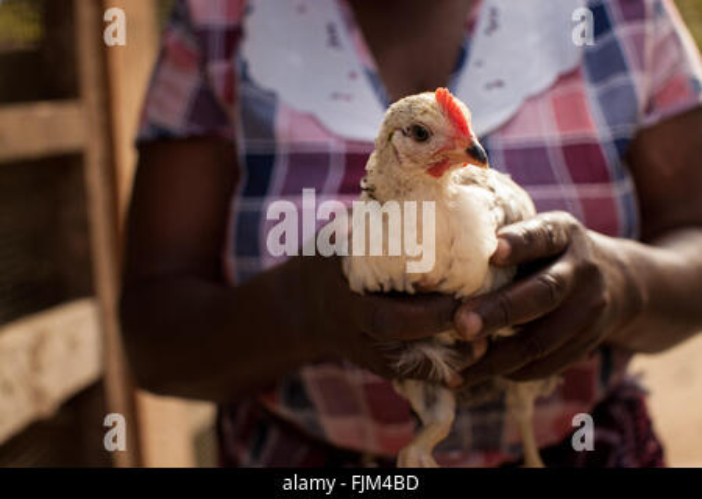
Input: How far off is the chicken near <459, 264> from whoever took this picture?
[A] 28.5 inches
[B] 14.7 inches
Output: A
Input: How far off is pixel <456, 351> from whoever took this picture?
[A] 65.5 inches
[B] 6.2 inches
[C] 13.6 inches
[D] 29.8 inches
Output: D
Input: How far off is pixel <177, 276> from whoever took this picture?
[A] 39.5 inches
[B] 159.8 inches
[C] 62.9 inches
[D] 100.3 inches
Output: A
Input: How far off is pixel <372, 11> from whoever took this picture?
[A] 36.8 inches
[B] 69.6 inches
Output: A
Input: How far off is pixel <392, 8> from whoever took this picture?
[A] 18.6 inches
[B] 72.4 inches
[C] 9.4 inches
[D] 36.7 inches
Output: D
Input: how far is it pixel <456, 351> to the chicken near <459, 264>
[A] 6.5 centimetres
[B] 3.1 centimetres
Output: A
